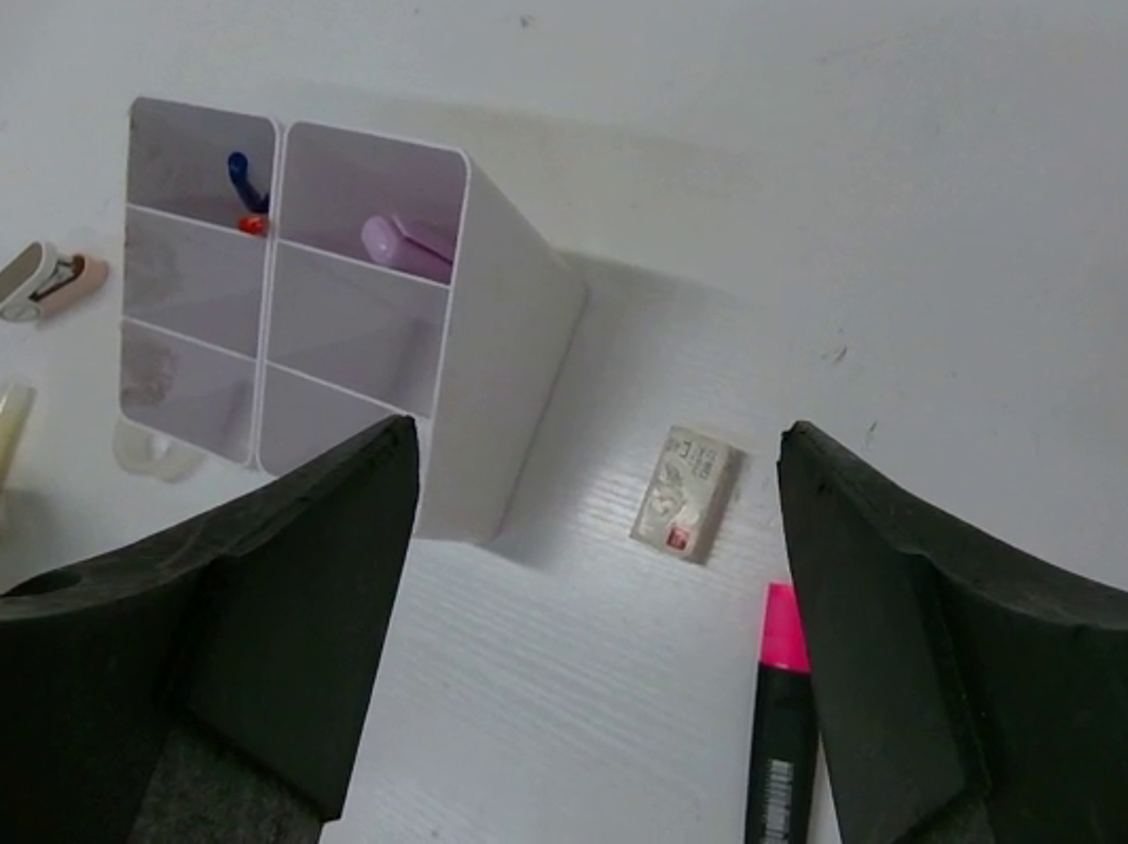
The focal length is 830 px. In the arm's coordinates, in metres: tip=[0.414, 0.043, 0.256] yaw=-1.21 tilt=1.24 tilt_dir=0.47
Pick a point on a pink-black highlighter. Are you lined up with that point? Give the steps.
Pink-black highlighter: at (786, 732)
Where the gripper would land if lowered vertically: (783, 555)
Offset right in the image ≈ -0.001 m
Offset up in the image ≈ -0.069 m
Image right, in the arm's axes = (cos(yaw), sin(yaw)) = (cos(-1.21), sin(-1.21)) = (0.353, -0.936)
Image up, in the arm's axes = (-sin(yaw), cos(yaw)) = (0.936, 0.353)
Move = offset right × image right + offset up × image up = -0.001 × (0.353, -0.936) + (-0.069) × (0.936, 0.353) = (-0.065, -0.023) m
New position = tip + move = (0.414, 0.043) + (-0.065, -0.023) = (0.349, 0.020) m
Length of the move = √((-0.065)² + (-0.023)²) = 0.069 m
Lined up (within 0.02 m)? 0.069 ≥ 0.02, so no
